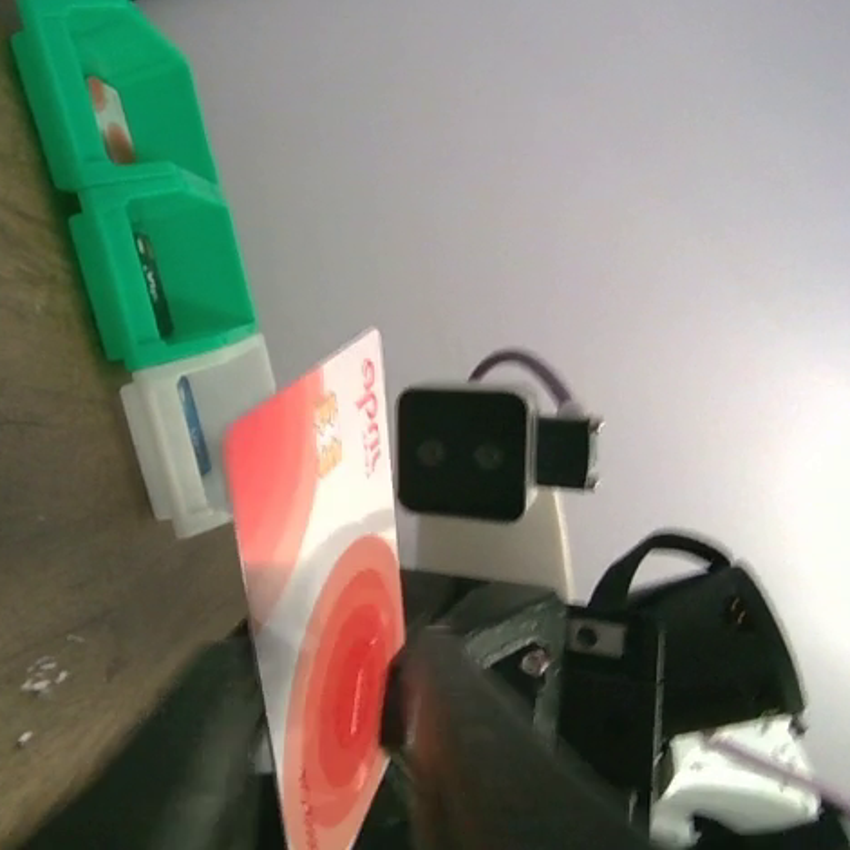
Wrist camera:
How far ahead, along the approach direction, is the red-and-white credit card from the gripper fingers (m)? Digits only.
0.016

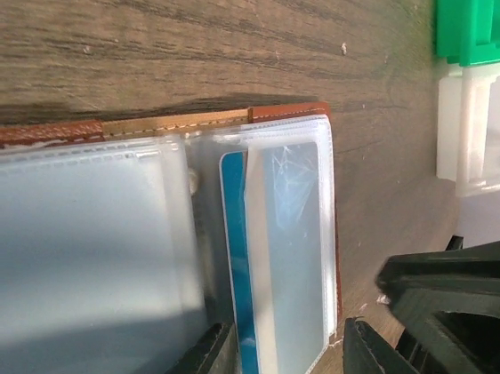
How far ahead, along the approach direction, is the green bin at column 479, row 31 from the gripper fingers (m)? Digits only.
0.250

